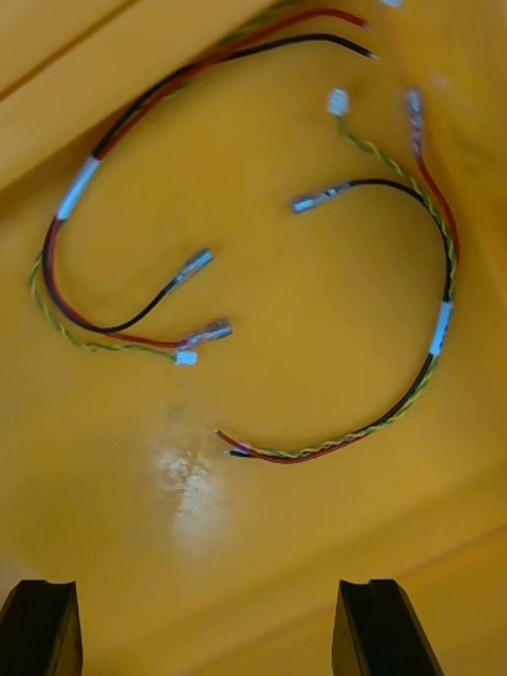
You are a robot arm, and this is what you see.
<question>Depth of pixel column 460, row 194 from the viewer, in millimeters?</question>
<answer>213 mm</answer>
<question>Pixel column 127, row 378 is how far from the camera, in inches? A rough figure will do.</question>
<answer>9 in</answer>
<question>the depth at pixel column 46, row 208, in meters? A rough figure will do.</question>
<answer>0.19 m</answer>
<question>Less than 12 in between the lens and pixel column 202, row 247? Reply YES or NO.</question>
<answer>YES</answer>
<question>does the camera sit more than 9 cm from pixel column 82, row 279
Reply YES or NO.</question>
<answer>YES</answer>
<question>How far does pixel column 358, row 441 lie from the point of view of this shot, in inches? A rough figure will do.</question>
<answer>10 in</answer>
